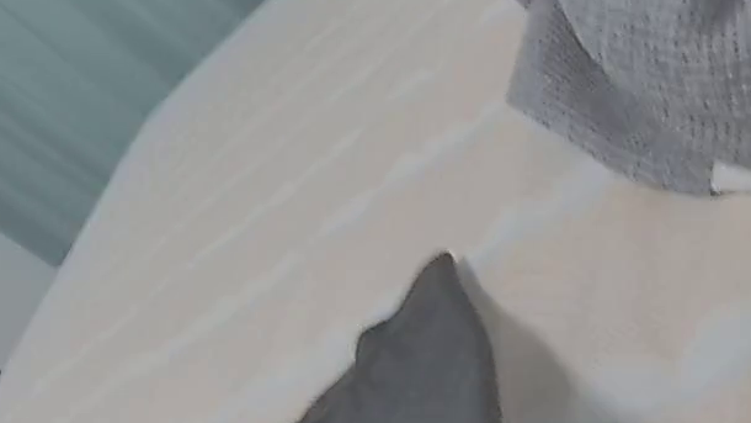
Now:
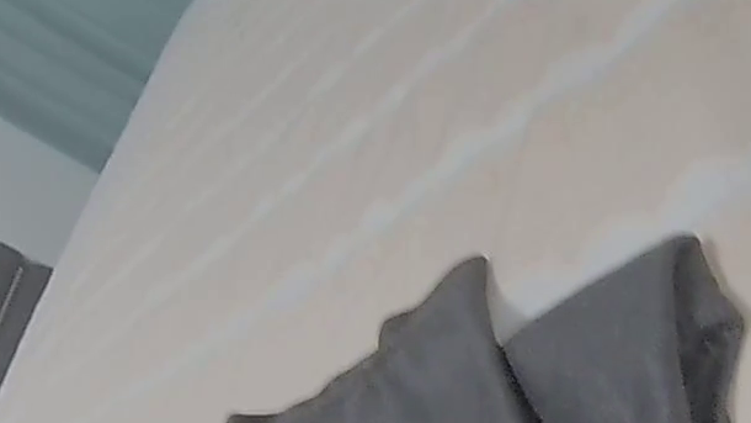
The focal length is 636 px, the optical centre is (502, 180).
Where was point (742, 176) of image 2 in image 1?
out of view
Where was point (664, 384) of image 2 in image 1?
out of view
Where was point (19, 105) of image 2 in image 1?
out of view
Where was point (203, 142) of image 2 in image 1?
[124, 368]
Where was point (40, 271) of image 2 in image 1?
out of view
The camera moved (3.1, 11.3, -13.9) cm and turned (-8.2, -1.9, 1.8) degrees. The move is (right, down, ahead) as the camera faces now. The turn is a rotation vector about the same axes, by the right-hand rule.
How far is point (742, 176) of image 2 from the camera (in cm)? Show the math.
Match in image 1: out of view, so can't triangulate
Depth by eye ≈ 15.7 cm
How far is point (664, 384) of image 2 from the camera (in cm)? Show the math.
Match in image 1: out of view, so can't triangulate
Depth by eye ≈ 13.5 cm
